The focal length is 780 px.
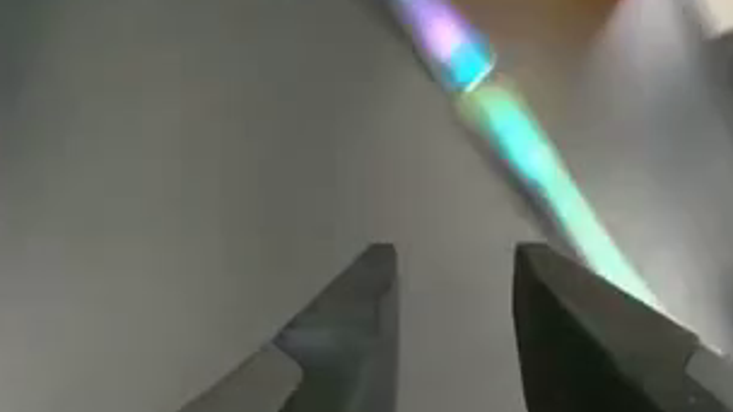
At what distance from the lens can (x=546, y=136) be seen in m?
0.357

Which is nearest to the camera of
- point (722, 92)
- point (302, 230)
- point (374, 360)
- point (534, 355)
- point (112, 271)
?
point (374, 360)

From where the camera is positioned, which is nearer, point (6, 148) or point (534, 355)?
point (534, 355)

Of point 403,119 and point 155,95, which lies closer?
point 155,95

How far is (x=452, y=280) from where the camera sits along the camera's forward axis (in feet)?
1.017

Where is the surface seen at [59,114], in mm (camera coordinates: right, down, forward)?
(-111, -33, 281)

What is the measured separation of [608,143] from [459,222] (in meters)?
0.098

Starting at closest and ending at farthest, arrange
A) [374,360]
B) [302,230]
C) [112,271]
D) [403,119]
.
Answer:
[374,360] < [112,271] < [302,230] < [403,119]

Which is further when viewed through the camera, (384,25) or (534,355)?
(384,25)

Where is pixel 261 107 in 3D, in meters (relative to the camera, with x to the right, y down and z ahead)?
(-0.042, -0.040, 0.311)

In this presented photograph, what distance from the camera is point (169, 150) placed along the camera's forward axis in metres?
0.290

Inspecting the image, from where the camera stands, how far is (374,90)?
1.093 ft

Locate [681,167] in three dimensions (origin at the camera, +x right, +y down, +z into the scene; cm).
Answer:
(15.5, -1.9, 38.0)

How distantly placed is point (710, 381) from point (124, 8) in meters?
0.287

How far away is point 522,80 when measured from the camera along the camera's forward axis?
36.6 cm

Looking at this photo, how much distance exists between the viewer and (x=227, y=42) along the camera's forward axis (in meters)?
0.318

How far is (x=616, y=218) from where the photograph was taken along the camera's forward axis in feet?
1.157

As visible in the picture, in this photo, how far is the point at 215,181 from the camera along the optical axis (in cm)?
29.2

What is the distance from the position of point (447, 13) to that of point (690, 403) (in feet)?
1.043

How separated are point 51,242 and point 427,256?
0.451 ft

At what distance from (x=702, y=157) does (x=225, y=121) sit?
0.239 meters

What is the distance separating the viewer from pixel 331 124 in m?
0.319

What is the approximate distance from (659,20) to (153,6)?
27.0 centimetres
